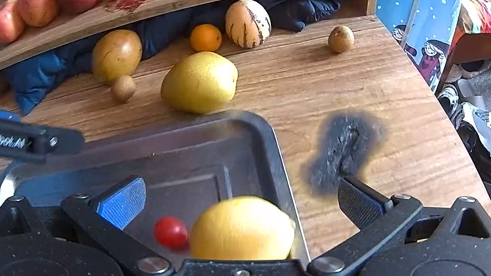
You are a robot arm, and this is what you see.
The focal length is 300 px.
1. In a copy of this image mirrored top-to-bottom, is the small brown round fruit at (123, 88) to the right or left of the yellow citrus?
left
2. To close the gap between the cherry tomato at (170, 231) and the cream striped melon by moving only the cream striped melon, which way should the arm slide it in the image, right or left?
left
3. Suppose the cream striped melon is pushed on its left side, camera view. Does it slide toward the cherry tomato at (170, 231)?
no
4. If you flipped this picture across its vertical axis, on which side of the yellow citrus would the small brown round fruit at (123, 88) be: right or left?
right
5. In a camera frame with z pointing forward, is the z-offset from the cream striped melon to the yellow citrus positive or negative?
negative
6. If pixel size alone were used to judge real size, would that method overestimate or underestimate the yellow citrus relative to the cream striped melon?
overestimate
